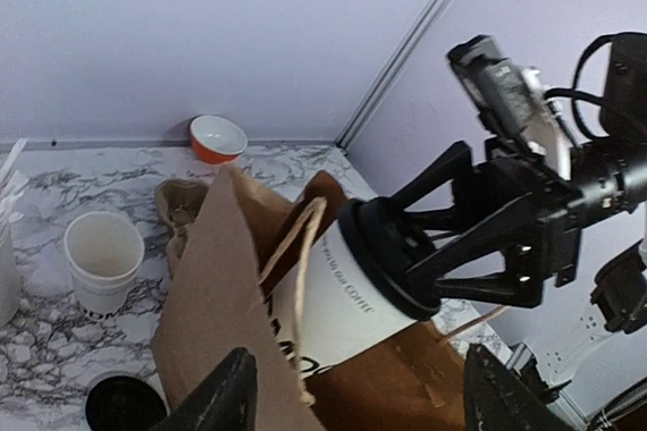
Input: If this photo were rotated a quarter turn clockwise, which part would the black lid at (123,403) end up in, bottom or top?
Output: top
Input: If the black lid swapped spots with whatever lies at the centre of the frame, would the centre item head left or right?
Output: left
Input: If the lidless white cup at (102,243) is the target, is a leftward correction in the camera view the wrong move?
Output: no
